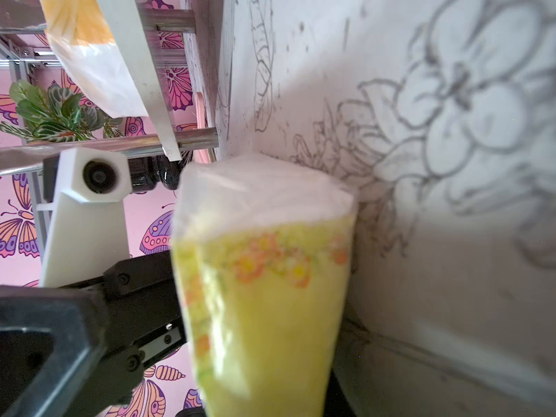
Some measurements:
Need depth of point [524, 55] from the camera. Give it in centimetres. Answer: Maybe 2.8 centimeters.
For this photo, is point [95, 403] or point [158, 92] closer to the camera? Answer: Point [95, 403] is nearer the lens.
depth from camera for point [117, 344]
Give it in centimetres. Answer: 13.2 centimeters or so.
Looking at this photo, what's the depth of point [57, 37]? Give it in centimetres. Answer: 14.2 centimeters.
